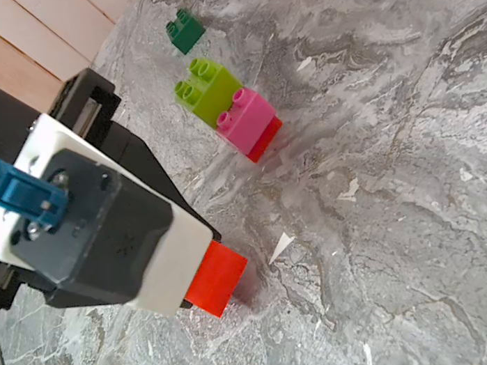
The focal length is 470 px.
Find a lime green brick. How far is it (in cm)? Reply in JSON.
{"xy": [205, 92], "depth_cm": 28.7}
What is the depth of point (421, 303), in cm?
20.0
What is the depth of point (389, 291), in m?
0.21
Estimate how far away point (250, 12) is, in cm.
42.9
